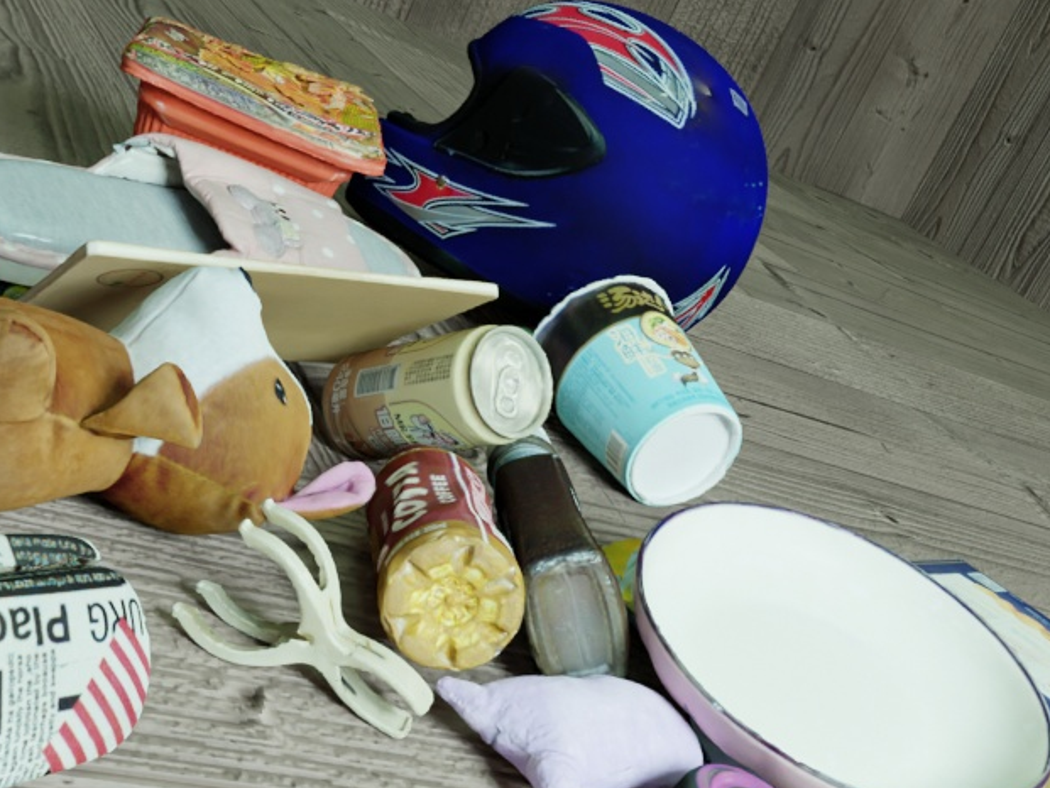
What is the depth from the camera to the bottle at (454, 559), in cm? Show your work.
Edge pixels: (432, 448), (460, 672)
True size across the line of sight ≈ 9.8 cm
Size in pixels = √((460 - 432)² + (672 - 448)²) = 226 px
Focal length ≈ 1550 px
Distance = focal length · true size / size in pixels = 1550 · 9.8 / 226 = 67.2 cm
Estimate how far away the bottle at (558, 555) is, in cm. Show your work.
Edge pixels: (531, 435), (589, 676)
True size across the line of sight ≈ 11.7 cm
Size in pixels = √((589 - 531)² + (676 - 435)²) = 248 px
Distance = focal length · true size / size in pixels = 1550 · 11.7 / 248 = 73.1 cm
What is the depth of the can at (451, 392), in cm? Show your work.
Edge pixels: (320, 425), (552, 375)
True size across the line of sight ≈ 11.9 cm
Size in pixels = √((552 - 320)² + (425 - 375)²) = 237 px
Distance = focal length · true size / size in pixels = 1550 · 11.9 / 237 = 77.8 cm
